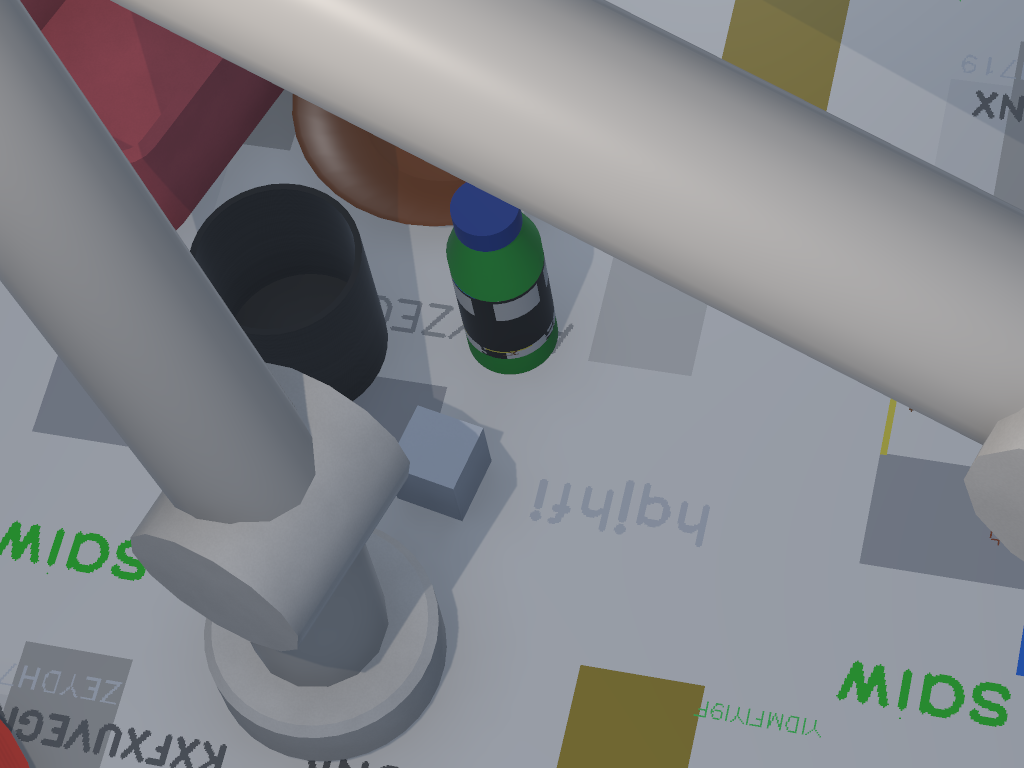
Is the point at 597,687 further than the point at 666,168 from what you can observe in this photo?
Yes

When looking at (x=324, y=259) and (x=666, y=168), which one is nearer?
(x=666, y=168)

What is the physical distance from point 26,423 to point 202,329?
0.34 meters

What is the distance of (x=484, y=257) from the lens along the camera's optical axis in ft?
4.10

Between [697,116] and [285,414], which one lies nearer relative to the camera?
[697,116]

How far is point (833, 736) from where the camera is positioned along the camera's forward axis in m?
1.23

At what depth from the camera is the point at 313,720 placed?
1219 millimetres

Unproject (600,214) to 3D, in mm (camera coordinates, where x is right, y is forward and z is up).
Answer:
(23, 755, 44)

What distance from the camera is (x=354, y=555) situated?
113.8cm

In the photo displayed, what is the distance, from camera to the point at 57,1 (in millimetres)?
1449

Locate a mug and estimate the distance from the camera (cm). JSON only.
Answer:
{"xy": [293, 278], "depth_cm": 136.1}

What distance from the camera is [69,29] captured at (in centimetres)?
144.6

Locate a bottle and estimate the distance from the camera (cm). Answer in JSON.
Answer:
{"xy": [500, 283], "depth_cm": 125.9}

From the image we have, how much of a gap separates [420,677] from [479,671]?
0.134 ft

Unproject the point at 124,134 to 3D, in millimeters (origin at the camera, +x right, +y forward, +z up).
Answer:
(-189, 1412, 122)

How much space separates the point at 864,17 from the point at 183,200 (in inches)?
13.38

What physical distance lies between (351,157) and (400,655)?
272 mm

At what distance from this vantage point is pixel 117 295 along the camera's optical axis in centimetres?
99.1

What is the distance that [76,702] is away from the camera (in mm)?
1274
